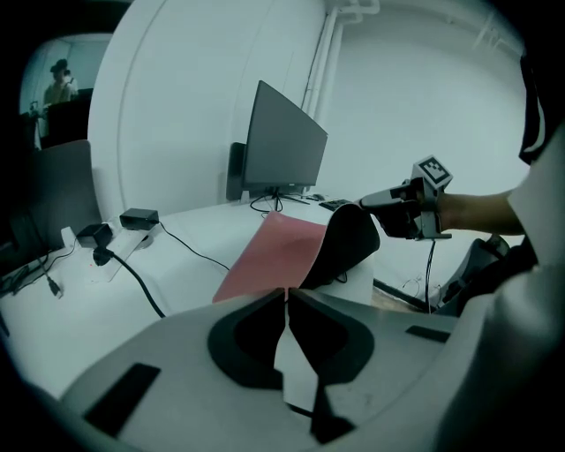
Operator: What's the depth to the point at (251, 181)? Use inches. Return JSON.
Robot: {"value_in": 18.4}
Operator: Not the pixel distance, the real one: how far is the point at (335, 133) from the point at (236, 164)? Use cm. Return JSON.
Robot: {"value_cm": 100.4}
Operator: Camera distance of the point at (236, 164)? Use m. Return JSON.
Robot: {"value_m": 0.484}
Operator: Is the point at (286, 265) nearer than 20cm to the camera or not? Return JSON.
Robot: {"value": false}
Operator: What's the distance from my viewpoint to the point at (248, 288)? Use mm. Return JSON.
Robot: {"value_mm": 222}
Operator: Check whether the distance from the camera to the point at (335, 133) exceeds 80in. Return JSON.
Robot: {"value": false}
